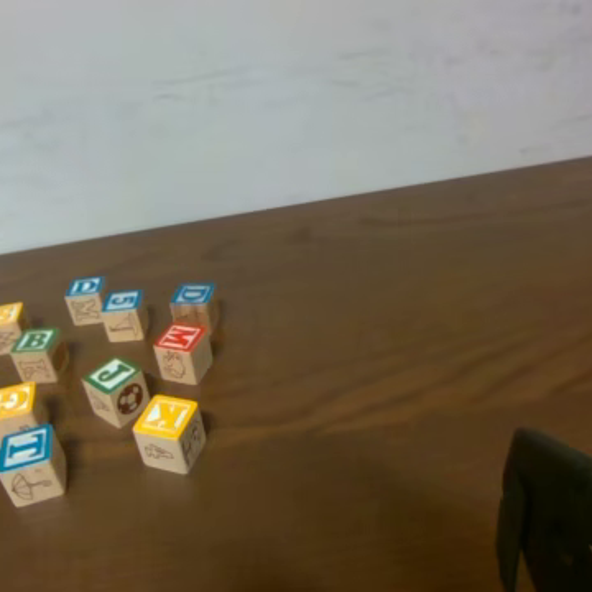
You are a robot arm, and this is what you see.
Would the robot find the block at (170, 428) too wide for its fingers, which open to 10 cm? Reply YES or NO.
NO
Must the block at (170, 428) go left or right to be in the horizontal centre of the picture?
right
